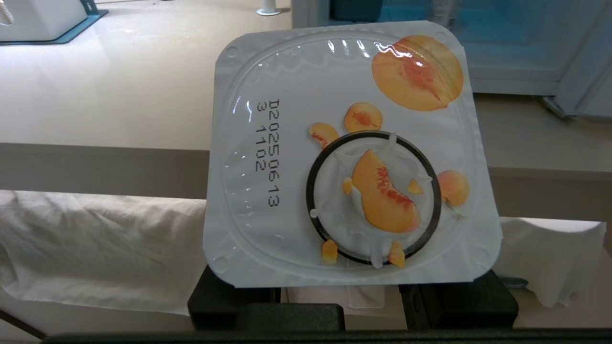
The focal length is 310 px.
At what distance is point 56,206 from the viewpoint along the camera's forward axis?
2.390 ft

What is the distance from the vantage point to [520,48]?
0.440m

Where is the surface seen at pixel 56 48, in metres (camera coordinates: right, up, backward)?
(-0.474, 0.237, -0.586)

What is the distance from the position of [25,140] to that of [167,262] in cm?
41.9

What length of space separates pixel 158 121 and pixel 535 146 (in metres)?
0.473

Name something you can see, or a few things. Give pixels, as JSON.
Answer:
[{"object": "peach yogurt cup", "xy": [351, 157]}]

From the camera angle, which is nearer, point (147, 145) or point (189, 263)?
point (147, 145)

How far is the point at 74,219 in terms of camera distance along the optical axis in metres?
0.719

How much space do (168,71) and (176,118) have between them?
14.5 centimetres

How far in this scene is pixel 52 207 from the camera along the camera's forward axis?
72.9 centimetres

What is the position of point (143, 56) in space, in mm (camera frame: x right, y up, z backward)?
(-292, 208, -552)

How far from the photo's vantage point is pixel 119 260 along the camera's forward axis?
73.9 cm

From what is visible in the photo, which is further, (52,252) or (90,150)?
(52,252)

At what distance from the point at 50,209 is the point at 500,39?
3.182 ft

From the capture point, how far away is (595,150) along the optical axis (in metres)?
0.368

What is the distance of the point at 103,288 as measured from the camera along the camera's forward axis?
75.5 cm

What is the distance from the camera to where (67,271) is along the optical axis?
772mm
